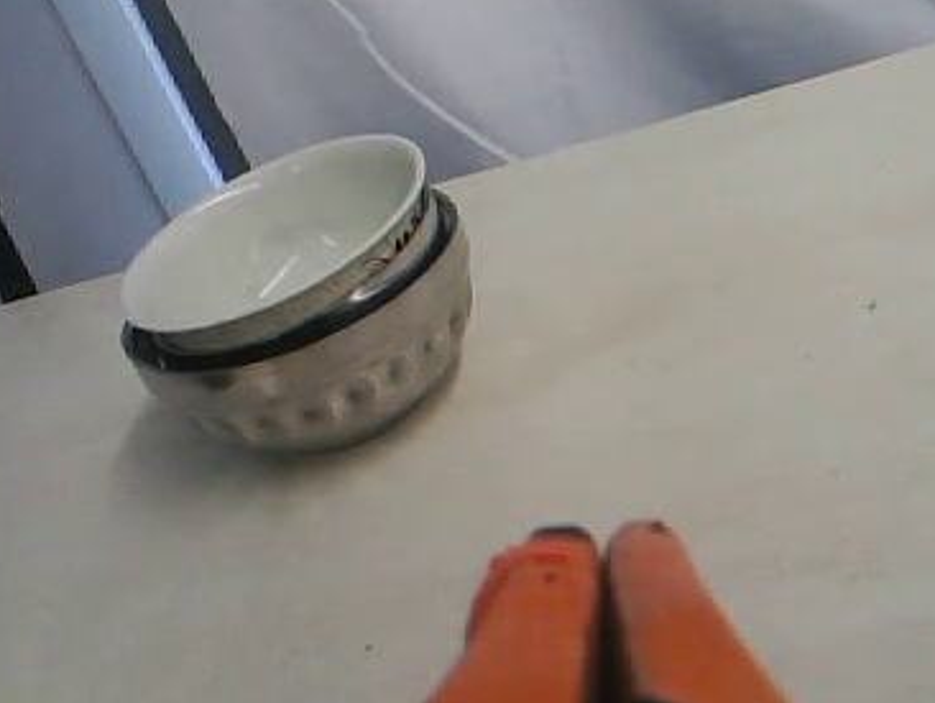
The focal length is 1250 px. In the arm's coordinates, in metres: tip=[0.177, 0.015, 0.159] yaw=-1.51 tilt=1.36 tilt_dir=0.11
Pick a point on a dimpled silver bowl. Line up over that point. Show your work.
Dimpled silver bowl: at (323, 394)
Spot straight below the gripper: below the picture
Gap right in the picture: about -0.140 m
Gap up in the picture: about 0.282 m
Picture right, in the arm's axes = (cos(yaw), sin(yaw)) = (cos(-1.51), sin(-1.51)) = (0.061, -0.998)
Picture up, in the arm's axes = (-sin(yaw), cos(yaw)) = (0.998, 0.061)
Move = gap right * picture right + gap up * picture up = -0.140 * (0.061, -0.998) + 0.282 * (0.998, 0.061) = (0.273, 0.157) m
Goal = tip + move = (0.177, 0.015) + (0.273, 0.157) = (0.450, 0.172) m
Distance to move = sqrt(0.273^2 + 0.157^2) = 0.315 m
Lined up before moving (within 0.02 m)? 0.315 >= 0.02, so no
